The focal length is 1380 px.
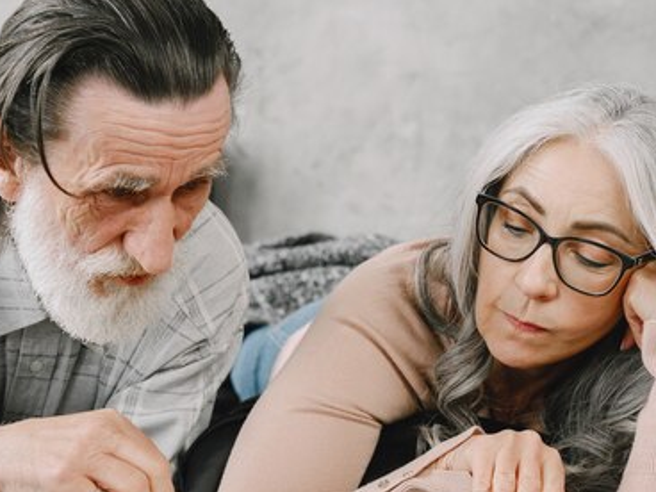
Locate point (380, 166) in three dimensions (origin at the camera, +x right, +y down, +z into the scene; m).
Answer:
(0.13, -0.20, 3.54)

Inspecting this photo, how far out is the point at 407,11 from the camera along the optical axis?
345 centimetres

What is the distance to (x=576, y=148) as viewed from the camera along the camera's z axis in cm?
165

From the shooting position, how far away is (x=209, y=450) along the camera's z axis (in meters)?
1.72

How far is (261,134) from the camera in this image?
3.55 meters

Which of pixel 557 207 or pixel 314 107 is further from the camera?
pixel 314 107

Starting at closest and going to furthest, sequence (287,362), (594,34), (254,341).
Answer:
(287,362), (254,341), (594,34)

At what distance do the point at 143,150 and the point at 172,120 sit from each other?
0.04m

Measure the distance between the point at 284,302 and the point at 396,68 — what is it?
3.92 ft

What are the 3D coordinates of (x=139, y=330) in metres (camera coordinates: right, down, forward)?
(-0.21, 0.10, 1.55)

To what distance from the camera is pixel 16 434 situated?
3.92ft

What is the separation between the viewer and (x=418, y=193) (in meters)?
3.54

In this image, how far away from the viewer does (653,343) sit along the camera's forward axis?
162 cm

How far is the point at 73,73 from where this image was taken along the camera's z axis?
143 centimetres

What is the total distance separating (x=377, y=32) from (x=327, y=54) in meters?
0.14

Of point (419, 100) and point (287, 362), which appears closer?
point (287, 362)

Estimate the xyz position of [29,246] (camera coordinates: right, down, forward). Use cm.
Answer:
(-33, 0, 151)

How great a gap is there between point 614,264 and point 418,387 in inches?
12.0

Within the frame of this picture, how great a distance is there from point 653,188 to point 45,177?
0.70 meters

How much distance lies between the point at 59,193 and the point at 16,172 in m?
0.09

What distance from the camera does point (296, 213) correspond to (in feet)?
11.7

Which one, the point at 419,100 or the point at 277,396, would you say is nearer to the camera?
the point at 277,396

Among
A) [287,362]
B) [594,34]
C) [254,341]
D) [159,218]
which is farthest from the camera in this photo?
[594,34]
